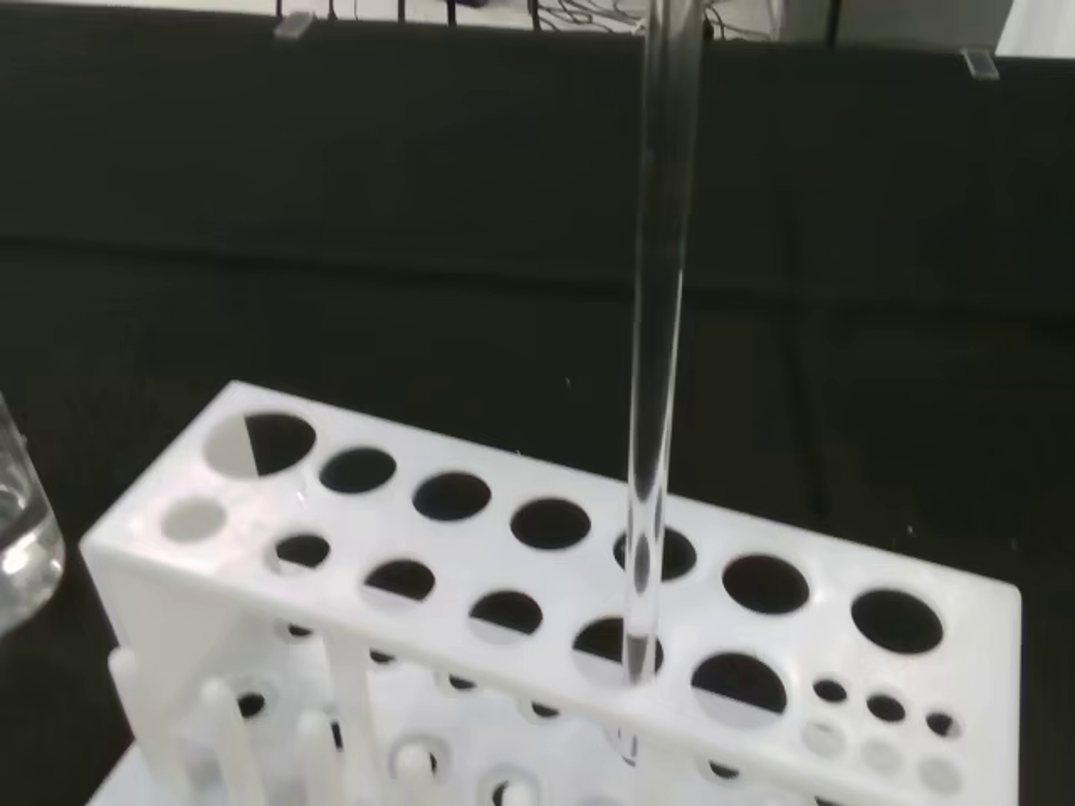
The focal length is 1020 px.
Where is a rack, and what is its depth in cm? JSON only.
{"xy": [503, 571], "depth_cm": 25.7}
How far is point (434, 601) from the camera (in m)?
0.249
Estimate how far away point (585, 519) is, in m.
0.276
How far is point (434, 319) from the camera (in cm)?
48.7
